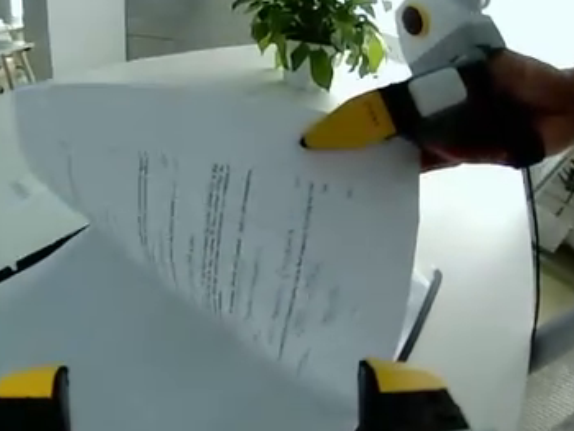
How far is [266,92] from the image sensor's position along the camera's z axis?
80.8 cm

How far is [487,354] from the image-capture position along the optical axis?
272mm

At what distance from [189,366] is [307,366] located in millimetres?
84

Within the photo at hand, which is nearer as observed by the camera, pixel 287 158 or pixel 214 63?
pixel 287 158

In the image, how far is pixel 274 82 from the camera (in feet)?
2.964

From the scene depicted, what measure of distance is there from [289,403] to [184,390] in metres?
0.071

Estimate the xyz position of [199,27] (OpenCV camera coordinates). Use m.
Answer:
(-0.718, -1.704, 2.711)

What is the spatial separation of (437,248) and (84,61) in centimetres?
293.8

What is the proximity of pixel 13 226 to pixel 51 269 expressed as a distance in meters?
0.102

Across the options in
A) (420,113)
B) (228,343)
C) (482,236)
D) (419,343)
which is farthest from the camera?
(482,236)

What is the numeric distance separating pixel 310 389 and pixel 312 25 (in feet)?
2.503

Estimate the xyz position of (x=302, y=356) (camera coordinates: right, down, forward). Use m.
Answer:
(0.014, 0.099, 0.231)

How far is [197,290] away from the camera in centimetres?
25.1

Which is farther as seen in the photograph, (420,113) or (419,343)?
(419,343)

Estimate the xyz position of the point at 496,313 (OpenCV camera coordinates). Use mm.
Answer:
(234, 104, 317)

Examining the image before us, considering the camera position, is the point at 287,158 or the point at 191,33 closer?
the point at 287,158

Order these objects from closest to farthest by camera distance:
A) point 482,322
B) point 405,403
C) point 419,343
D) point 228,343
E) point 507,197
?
point 405,403, point 228,343, point 419,343, point 482,322, point 507,197

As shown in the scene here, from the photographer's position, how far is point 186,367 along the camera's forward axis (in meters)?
0.217

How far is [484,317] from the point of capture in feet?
1.021

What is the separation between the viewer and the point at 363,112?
0.562 ft

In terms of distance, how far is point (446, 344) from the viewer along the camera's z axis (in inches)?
10.96

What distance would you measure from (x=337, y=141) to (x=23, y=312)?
272 millimetres

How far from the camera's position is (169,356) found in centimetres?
22.2
